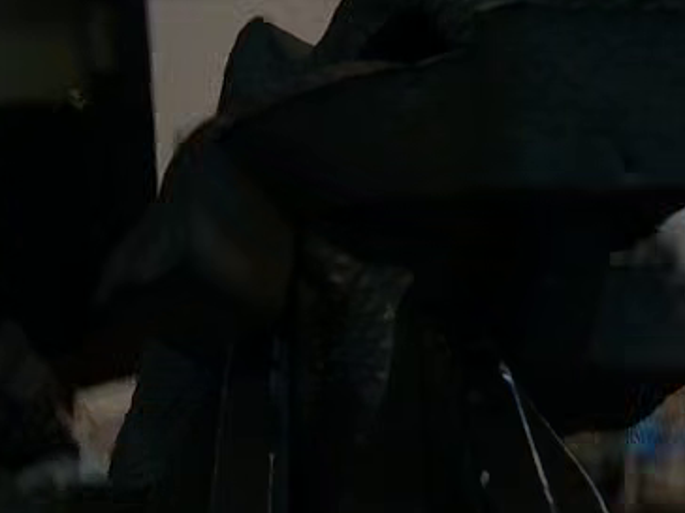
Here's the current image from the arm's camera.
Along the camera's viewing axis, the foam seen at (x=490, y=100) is 3 inches out.
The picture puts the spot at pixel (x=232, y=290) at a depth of 3 inches.
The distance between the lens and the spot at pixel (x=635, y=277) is 4 inches.
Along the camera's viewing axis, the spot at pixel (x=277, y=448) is 3 inches out.
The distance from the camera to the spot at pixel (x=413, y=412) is 3 inches.
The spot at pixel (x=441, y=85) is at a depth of 3 inches.
